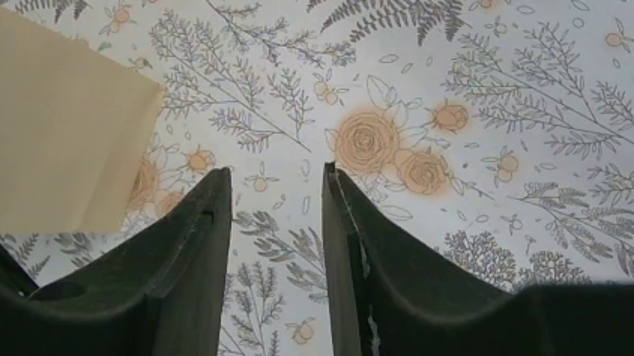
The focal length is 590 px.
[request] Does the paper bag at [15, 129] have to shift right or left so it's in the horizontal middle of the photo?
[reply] Right.
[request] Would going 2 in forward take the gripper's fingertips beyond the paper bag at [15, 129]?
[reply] No.
